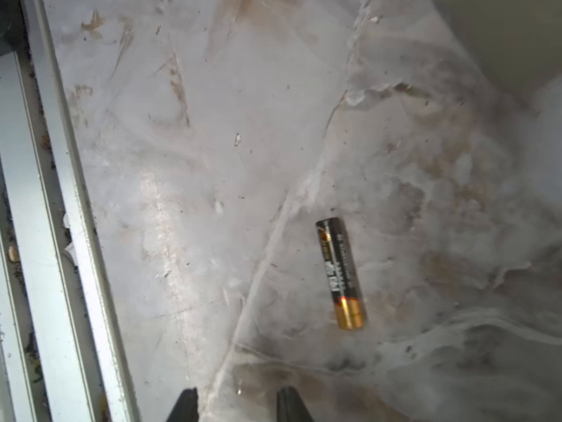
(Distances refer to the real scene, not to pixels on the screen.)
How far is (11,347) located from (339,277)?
0.162 m

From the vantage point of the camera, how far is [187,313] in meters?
0.142

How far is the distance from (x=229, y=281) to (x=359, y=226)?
0.062 meters

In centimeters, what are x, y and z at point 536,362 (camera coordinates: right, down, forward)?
(9.9, 5.6, 13.9)

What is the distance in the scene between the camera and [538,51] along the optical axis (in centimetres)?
9.5

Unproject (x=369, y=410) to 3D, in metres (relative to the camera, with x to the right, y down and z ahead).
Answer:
(0.036, 0.078, 0.137)

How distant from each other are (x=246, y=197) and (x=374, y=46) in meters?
0.087

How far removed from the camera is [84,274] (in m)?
0.144

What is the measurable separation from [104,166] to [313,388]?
138 millimetres

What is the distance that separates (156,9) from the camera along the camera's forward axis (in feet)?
0.527

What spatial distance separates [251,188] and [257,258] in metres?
0.030

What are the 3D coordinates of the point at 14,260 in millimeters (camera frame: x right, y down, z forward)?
(-139, 24, 148)

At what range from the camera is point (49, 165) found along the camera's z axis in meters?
0.154

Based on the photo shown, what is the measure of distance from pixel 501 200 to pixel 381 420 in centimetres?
9.9

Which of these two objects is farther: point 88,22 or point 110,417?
point 88,22

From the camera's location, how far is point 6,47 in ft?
0.509

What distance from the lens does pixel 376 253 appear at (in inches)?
5.71

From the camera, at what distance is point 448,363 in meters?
0.139

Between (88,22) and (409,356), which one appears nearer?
(409,356)

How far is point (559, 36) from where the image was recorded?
93 millimetres
